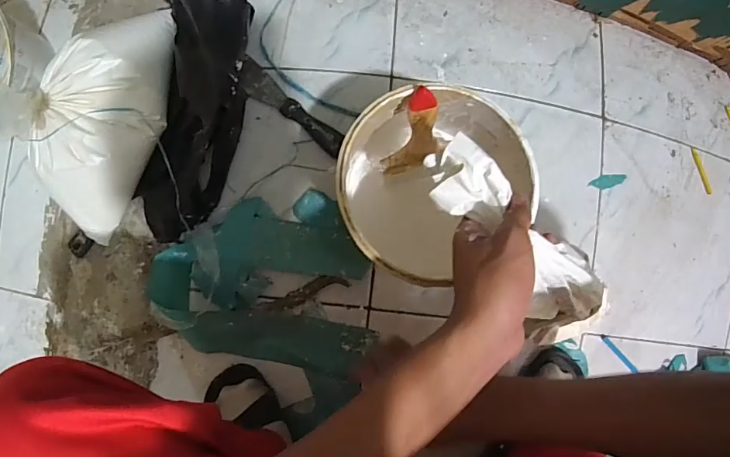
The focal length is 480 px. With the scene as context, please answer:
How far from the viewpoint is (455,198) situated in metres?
0.36

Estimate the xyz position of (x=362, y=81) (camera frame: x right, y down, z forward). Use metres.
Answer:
(0.000, -0.190, 0.595)

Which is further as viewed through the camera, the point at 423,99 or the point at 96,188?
the point at 96,188

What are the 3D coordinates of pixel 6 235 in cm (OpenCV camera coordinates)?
(-53.3, -1.4, 57.0)

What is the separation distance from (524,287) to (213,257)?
37.3 centimetres

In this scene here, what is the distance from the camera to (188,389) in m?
0.58

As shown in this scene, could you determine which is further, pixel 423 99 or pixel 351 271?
pixel 351 271

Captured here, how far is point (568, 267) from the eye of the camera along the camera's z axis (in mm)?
367

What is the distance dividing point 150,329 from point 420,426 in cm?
44.8

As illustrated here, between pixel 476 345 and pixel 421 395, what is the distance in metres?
0.05

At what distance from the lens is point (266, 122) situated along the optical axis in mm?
589

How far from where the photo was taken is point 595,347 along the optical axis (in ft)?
1.94

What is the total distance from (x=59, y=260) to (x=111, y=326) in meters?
0.12

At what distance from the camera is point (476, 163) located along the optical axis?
35.7 cm

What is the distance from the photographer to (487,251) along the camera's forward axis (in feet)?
1.01

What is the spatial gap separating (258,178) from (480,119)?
0.28 m

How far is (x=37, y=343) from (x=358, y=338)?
18.84 inches

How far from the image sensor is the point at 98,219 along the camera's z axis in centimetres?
53.8

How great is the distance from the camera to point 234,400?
561 millimetres

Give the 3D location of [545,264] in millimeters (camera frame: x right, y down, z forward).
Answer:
(142, 24, 355)
